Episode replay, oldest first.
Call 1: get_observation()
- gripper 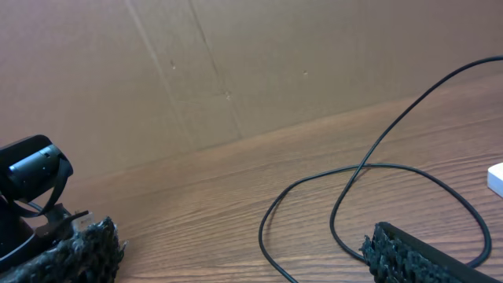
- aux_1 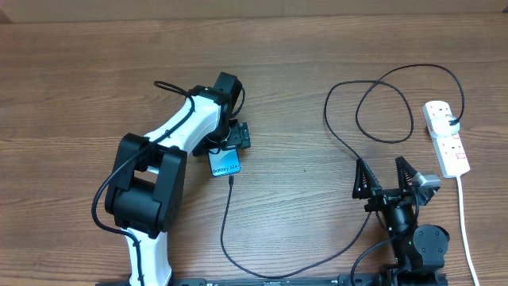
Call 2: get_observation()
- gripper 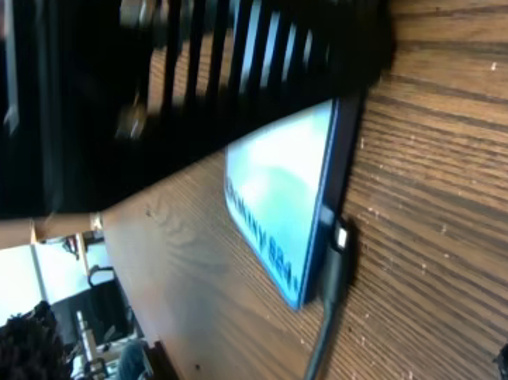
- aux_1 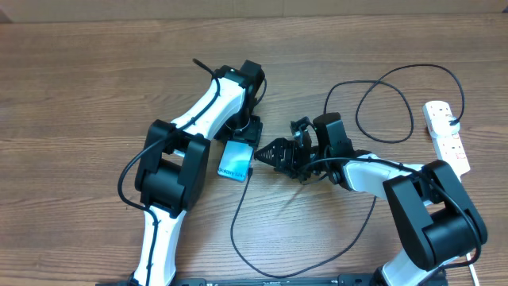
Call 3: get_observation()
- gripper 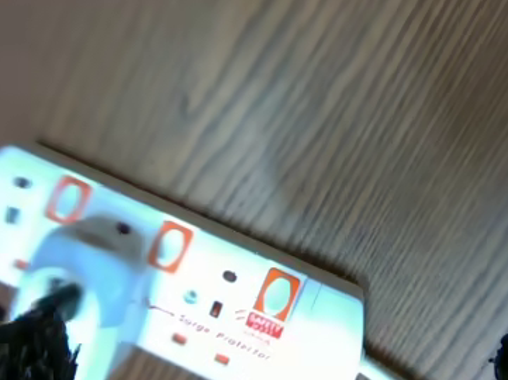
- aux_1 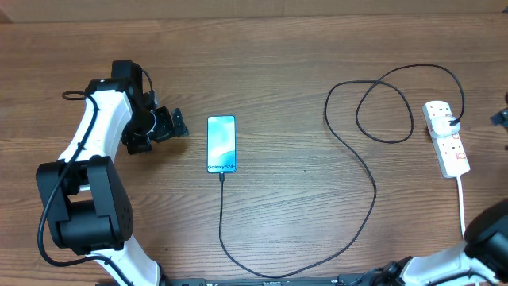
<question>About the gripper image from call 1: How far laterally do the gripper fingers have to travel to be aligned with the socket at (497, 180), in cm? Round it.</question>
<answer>right by 27 cm</answer>
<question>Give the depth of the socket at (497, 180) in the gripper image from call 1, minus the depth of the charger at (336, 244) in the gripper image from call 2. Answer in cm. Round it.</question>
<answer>13 cm</answer>
